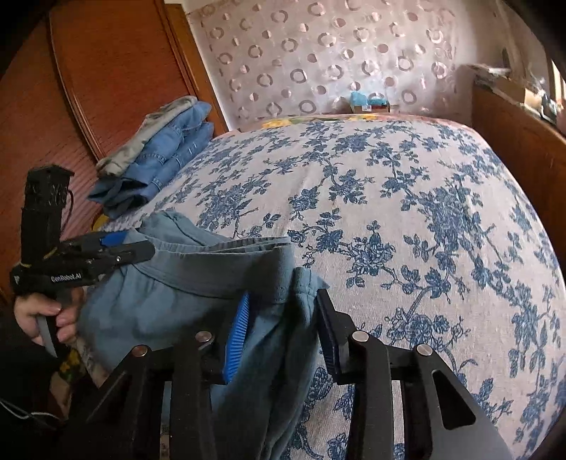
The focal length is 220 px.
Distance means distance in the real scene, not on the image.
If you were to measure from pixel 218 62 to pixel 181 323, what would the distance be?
8.226ft

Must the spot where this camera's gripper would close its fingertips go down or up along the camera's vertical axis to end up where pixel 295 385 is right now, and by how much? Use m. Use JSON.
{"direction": "down", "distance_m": 0.035}

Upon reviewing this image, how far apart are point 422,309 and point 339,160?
0.203m

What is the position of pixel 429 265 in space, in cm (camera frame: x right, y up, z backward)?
(10.6, -1.3, -13.5)

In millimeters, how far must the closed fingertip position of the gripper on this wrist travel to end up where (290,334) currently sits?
17

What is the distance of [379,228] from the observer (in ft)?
0.559

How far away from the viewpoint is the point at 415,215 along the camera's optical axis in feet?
0.553

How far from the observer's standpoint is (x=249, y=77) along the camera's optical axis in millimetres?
1769

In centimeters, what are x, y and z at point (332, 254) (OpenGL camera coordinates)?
(4.0, -0.6, -16.7)

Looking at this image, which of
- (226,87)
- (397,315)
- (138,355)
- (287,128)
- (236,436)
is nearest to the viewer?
(138,355)

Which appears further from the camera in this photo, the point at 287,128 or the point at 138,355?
the point at 287,128

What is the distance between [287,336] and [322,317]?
0.106 ft

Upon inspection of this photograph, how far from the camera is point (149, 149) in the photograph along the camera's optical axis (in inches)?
12.85

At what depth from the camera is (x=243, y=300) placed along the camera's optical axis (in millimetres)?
107

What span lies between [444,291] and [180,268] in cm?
19.4

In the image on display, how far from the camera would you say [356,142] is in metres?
0.287

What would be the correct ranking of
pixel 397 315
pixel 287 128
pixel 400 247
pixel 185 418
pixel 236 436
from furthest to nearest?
1. pixel 287 128
2. pixel 400 247
3. pixel 397 315
4. pixel 236 436
5. pixel 185 418

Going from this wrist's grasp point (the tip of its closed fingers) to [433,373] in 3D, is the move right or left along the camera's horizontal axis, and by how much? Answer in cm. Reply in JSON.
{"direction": "right", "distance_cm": 5.2}

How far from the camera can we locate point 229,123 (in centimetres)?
225.0

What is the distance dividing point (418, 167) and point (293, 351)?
234 millimetres

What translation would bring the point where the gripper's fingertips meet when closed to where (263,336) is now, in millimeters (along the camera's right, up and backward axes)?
(-10, -13, 10)

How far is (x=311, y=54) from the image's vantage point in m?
1.444

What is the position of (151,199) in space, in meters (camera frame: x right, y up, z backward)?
(-0.224, 0.083, -0.352)

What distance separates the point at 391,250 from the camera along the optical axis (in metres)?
0.153

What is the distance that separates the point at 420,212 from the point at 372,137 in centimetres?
17.9

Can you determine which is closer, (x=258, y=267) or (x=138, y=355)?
(x=138, y=355)

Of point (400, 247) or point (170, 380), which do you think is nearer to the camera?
point (170, 380)
